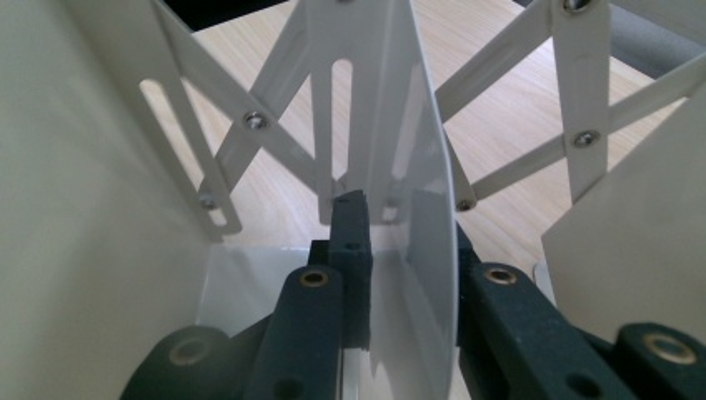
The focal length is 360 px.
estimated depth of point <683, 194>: 123 mm
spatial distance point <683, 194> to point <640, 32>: 1538 mm
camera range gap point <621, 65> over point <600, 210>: 169 mm
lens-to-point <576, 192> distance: 167 mm
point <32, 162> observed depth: 103 mm
